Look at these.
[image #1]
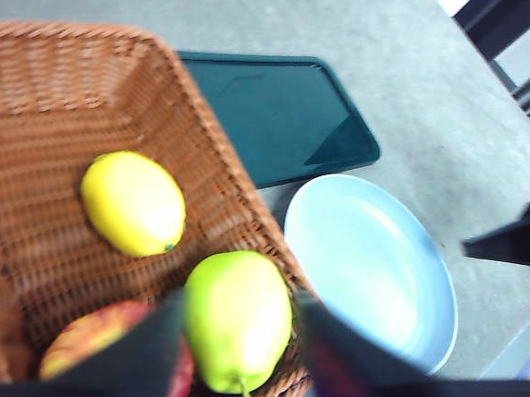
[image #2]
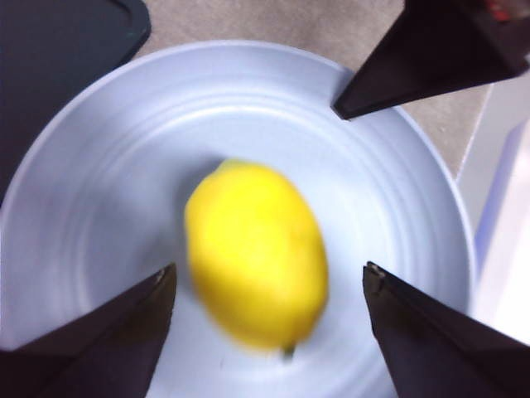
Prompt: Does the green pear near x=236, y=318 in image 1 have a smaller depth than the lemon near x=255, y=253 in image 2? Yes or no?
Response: No

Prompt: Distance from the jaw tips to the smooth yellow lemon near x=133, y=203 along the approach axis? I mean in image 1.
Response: 13.1cm

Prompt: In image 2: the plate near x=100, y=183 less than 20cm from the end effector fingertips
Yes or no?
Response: Yes

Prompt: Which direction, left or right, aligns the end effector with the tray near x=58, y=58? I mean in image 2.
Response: Left

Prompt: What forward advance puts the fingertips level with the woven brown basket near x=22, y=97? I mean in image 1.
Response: 20.5cm

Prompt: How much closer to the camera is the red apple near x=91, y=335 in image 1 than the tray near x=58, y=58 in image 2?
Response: 5.8cm

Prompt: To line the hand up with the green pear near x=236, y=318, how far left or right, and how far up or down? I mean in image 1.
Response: Left by 0.3cm / down by 6.6cm

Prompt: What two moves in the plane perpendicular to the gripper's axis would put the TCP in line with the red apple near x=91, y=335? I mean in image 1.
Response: Left by 7.0cm / down by 4.9cm

